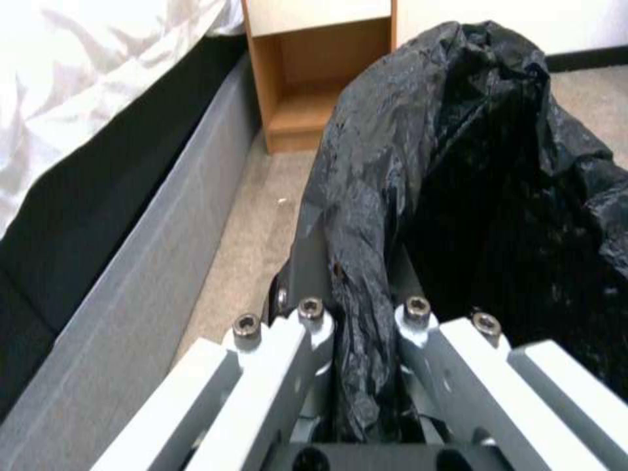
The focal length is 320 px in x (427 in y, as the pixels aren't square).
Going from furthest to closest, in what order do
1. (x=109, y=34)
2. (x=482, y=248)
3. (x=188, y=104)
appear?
(x=188, y=104), (x=109, y=34), (x=482, y=248)

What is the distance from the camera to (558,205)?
173mm

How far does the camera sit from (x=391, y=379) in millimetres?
88

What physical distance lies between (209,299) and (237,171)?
34.2 centimetres

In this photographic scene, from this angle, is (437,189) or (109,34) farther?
(109,34)

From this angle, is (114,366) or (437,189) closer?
(437,189)

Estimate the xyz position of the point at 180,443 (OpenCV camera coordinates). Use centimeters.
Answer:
(-2.8, 3.3, 6.6)

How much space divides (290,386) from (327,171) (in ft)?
0.237

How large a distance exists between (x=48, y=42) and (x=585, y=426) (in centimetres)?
48.8

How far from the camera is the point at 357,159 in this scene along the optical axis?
0.396 ft

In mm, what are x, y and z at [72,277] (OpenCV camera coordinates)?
(-336, 47, 443)

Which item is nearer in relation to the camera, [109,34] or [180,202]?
[109,34]

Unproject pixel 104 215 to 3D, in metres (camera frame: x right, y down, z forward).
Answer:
(-0.327, -0.021, 0.501)

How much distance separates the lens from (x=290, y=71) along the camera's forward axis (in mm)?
1203

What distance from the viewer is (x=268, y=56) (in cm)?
99.9

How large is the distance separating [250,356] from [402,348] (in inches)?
1.71

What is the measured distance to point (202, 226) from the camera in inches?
28.14

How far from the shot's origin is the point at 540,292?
0.619 ft

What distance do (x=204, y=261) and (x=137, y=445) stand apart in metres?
0.692

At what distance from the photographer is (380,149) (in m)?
0.119

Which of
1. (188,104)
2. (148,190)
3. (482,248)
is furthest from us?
(188,104)

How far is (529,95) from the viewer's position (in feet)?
0.542

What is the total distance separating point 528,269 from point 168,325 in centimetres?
57.4
